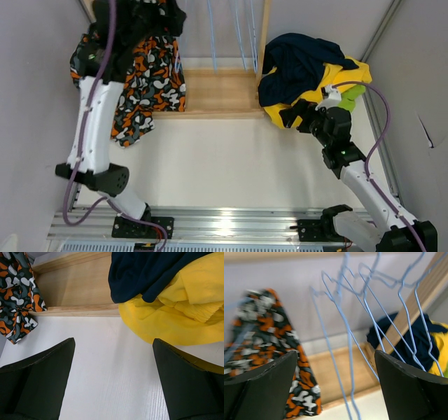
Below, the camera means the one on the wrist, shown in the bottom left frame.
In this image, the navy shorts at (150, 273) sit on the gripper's right.
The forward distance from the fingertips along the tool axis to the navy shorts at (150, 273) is 103 mm.
